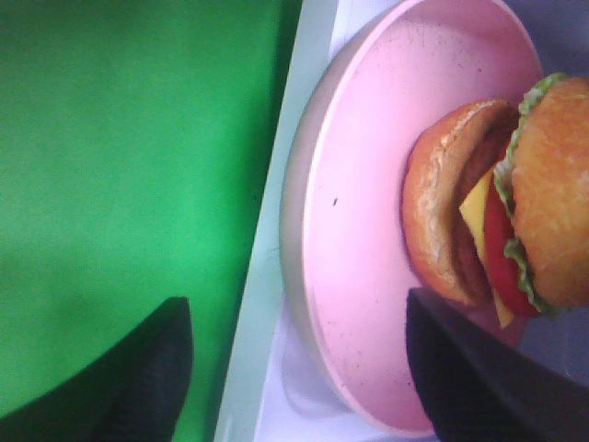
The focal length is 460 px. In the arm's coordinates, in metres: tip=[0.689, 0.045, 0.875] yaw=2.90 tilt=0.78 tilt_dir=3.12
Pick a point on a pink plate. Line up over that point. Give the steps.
Pink plate: at (367, 212)
Spot straight below the gripper: (123, 244)
Offset right in the picture ≈ 0.102 m
Offset up in the picture ≈ 0.005 m
Picture right, in the arm's axes = (cos(yaw), sin(yaw)) = (cos(2.90), sin(2.90)) = (-0.971, 0.239)
Picture up, in the arm's axes = (-sin(yaw), cos(yaw)) = (-0.239, -0.971)
Move = offset right × picture right + offset up × picture up = 0.102 × (-0.971, 0.239) + 0.005 × (-0.239, -0.971) = (-0.100, 0.020) m
New position = tip + move = (0.689, 0.045) + (-0.100, 0.020) = (0.589, 0.065) m
Length of the move = √((-0.100)² + 0.020²) = 0.102 m
Lined up before moving (within 0.02 m)? 0.102 ≥ 0.02, so no
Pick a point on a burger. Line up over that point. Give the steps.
Burger: at (516, 203)
Spot straight below the gripper: (123, 244)
Offset right in the picture ≈ 0.127 m
Offset up in the picture ≈ 0.015 m
Picture right, in the arm's axes = (cos(yaw), sin(yaw)) = (cos(2.90), sin(2.90)) = (-0.971, 0.239)
Picture up, in the arm's axes = (-sin(yaw), cos(yaw)) = (-0.239, -0.971)
Move = offset right × picture right + offset up × picture up = 0.127 × (-0.971, 0.239) + 0.015 × (-0.239, -0.971) = (-0.127, 0.016) m
New position = tip + move = (0.689, 0.045) + (-0.127, 0.016) = (0.562, 0.061) m
Length of the move = √((-0.127)² + 0.016²) = 0.128 m
Lined up before moving (within 0.02 m)? 0.128 ≥ 0.02, so no
